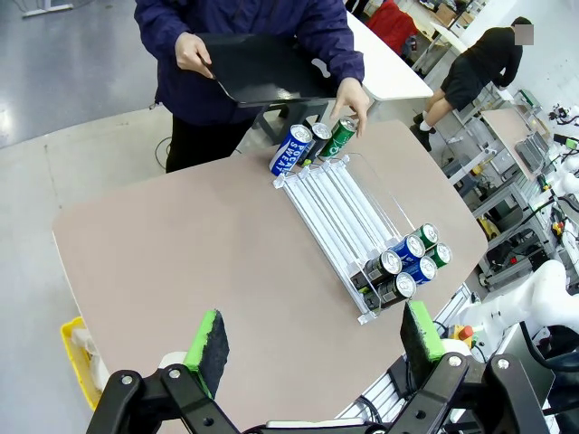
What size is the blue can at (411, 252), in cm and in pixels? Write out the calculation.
Real size ~ 5.3 cm
Edges: (402, 239), (417, 260)
Size in pixels = sqrt((417 - 402)**2 + (260 - 239)**2) = 26 px
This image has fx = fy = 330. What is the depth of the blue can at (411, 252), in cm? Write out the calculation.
Distance = focal length * real size / size in pixels = 330 * 5.3 / 26 = 67.3 cm
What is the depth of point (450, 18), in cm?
303.9
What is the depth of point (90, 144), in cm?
155.4
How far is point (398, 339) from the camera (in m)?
0.70
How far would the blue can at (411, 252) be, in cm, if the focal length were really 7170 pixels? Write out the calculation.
Distance = focal length * real size / size in pixels = 7170 * 5.3 / 26 = 1461.6 cm
